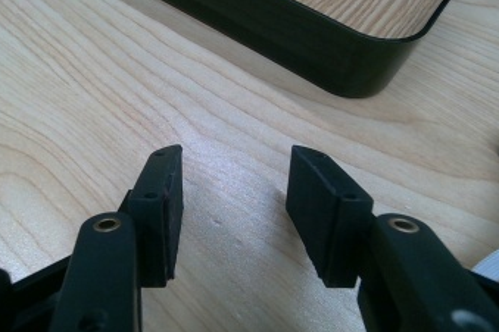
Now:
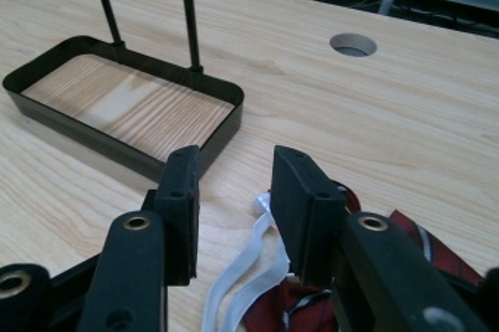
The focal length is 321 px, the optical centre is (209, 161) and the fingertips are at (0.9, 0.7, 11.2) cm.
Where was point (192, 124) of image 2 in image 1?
out of view
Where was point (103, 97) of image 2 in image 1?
out of view
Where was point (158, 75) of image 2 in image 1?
out of view
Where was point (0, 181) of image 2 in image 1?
[51, 46]
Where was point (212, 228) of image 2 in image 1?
[424, 171]
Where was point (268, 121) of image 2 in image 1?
[485, 13]
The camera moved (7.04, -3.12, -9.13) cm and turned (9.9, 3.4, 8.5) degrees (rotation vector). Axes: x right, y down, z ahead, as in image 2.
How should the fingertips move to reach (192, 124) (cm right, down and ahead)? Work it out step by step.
Same point in image 1: out of view, so can't triangulate
Estimated depth ~ 26.2 cm
Right of the camera = (x - centre x) * depth / focal length = (192 - 209) * 26.2 / 321 = -1.4 cm
Down from the camera = (y - centre y) * depth / focal length = (124 - 161) * 26.2 / 321 = -3.0 cm
Offset = (right, down, depth) - fingertips = (-1.4, -3.0, 26.2) - (0.9, 0.7, 11.2) = (-2.3, -3.7, 15.0) cm
Between the fingers? no
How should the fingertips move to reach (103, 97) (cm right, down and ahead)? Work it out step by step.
Same point in image 1: out of view, so can't triangulate
Estimated depth ~ 28.9 cm
Right of the camera = (x - centre x) * depth / focal length = (103 - 209) * 28.9 / 321 = -9.5 cm
Down from the camera = (y - centre y) * depth / focal length = (97 - 161) * 28.9 / 321 = -5.8 cm
Offset = (right, down, depth) - fingertips = (-9.5, -5.8, 28.9) - (0.9, 0.7, 11.2) = (-10.4, -6.5, 17.7) cm
Between the fingers? no
